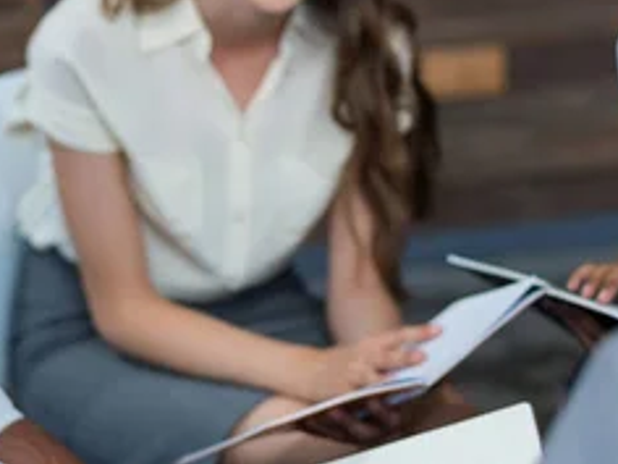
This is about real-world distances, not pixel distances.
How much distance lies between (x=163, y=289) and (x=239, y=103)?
0.29 m

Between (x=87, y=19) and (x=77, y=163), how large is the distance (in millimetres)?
216

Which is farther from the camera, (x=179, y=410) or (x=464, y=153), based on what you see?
(x=464, y=153)

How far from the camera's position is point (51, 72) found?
248cm

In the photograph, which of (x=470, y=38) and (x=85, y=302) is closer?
(x=85, y=302)

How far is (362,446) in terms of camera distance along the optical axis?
2280 millimetres

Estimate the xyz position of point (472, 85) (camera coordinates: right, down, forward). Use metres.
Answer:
(0.38, -0.34, 4.16)

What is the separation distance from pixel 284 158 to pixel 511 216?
1760 mm

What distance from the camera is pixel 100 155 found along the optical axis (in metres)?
2.45

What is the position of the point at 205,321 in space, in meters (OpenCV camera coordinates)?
(-0.14, 0.12, 2.48)

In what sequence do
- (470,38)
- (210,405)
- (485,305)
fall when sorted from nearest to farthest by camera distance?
(485,305)
(210,405)
(470,38)

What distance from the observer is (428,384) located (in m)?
2.05

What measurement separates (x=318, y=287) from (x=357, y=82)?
1.45m

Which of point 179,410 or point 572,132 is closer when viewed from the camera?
point 179,410

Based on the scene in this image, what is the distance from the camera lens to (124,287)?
2.47 m

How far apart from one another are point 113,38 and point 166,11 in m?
0.09

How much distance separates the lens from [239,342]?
96.7 inches

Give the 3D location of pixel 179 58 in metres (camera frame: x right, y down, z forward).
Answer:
(-0.18, -0.25, 2.55)

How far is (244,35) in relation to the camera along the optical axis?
2581 mm

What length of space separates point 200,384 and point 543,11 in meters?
1.96

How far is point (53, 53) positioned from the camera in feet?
8.16

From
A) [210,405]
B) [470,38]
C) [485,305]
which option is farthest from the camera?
[470,38]

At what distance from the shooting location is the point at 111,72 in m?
2.50
